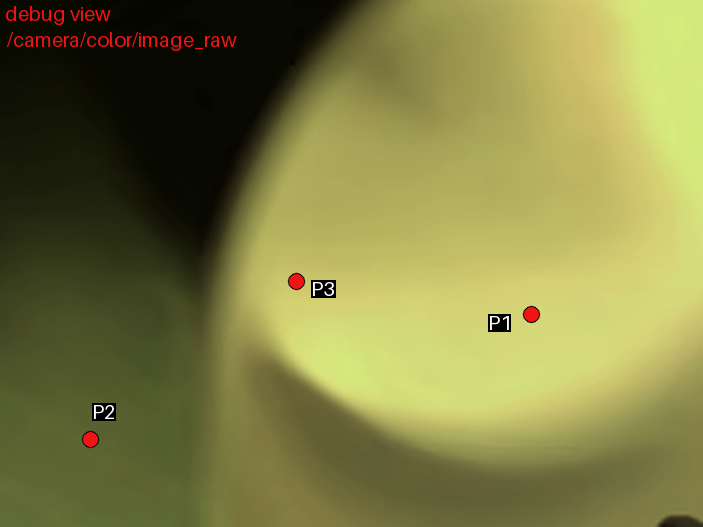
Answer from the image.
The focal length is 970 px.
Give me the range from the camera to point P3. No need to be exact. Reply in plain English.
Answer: The photo places point P3 at a depth of 15 centimetres.
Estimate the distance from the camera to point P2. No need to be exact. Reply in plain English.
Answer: Measured from the camera, point P2 is 15 centimetres away.
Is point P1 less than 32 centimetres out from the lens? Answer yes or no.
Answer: Yes
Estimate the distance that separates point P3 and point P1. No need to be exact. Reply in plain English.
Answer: The real-world distance between point P3 and point P1 is approximately 4 centimetres.
